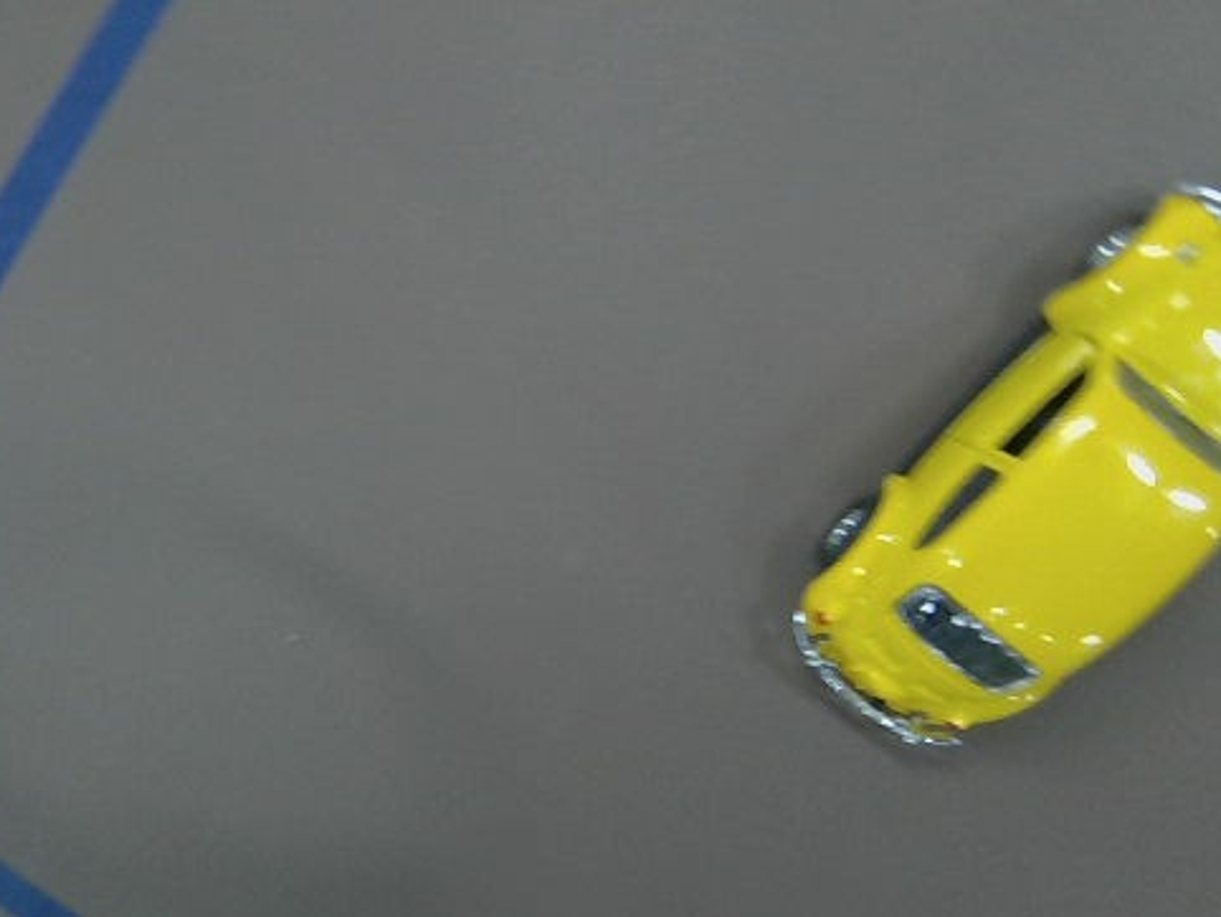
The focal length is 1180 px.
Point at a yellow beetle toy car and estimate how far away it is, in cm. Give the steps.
Location: (1004, 558)
Edge pixels: (983, 390), (1185, 582)
Apparent span = √((1185 − 983)² + (582 − 390)²) = 279 px
Physical span ≈ 4.8 cm
Depth = focal length × physical span / apparent span = 1180 × 4.8 / 279 = 20.3 cm
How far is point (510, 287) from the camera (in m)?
0.236
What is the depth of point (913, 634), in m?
0.218
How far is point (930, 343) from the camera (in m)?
0.229
